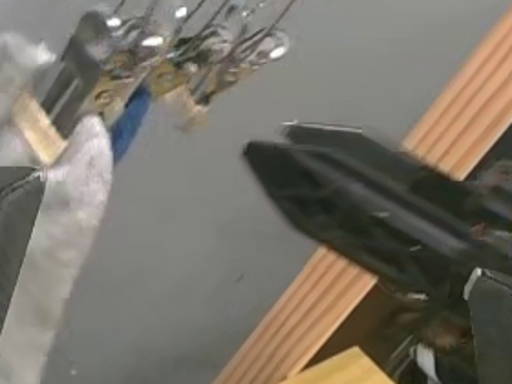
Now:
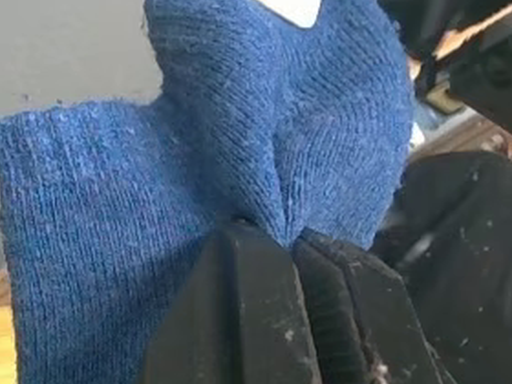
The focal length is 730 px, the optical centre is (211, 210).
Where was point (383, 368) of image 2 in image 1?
on the gripper
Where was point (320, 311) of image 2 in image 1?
on the gripper
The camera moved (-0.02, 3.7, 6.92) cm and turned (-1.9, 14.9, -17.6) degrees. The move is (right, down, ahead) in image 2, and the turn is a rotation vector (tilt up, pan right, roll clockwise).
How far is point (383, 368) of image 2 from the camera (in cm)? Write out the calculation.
Same point in image 1: it moves with the camera, so can't triangulate
Depth by eye ≈ 6.8 cm
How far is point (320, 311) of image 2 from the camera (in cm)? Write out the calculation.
Same point in image 1: it moves with the camera, so can't triangulate
Depth by eye ≈ 7.9 cm
